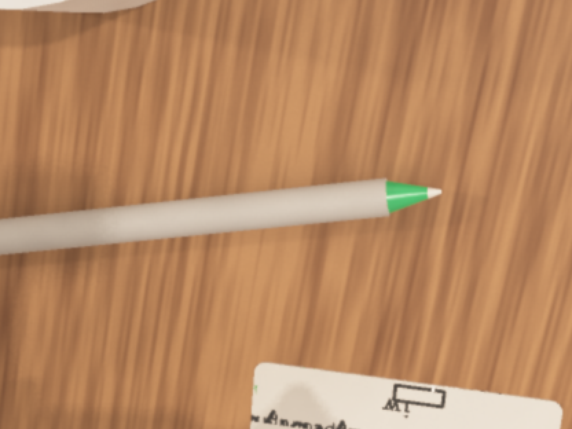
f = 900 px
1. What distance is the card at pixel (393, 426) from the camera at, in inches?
9.9 inches or so.
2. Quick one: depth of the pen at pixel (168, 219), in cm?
Close to 24.2 centimeters.
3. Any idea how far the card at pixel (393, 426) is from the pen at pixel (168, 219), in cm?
Straight line: 8.6 centimeters.
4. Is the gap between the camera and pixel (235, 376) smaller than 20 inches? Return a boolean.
True
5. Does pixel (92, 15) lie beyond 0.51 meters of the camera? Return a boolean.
False
